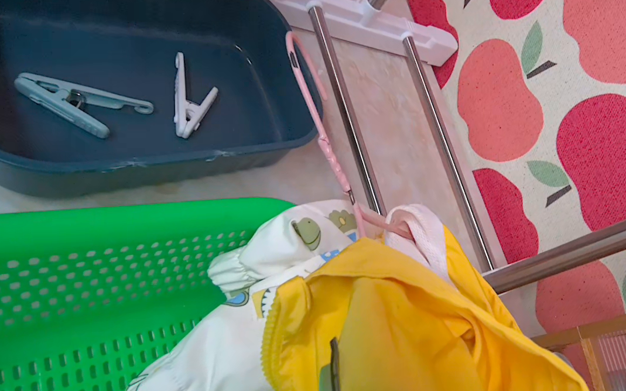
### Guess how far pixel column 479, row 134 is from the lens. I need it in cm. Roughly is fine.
Maybe 61 centimetres.

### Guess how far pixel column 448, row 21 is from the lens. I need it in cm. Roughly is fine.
Maybe 66 centimetres.

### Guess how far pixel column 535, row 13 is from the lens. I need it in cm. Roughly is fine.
Maybe 52 centimetres.

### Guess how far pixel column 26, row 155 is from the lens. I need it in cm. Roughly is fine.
Maybe 33 centimetres.

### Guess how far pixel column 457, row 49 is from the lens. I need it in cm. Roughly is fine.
Maybe 64 centimetres.

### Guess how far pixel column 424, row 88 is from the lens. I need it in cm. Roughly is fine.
Maybe 57 centimetres.

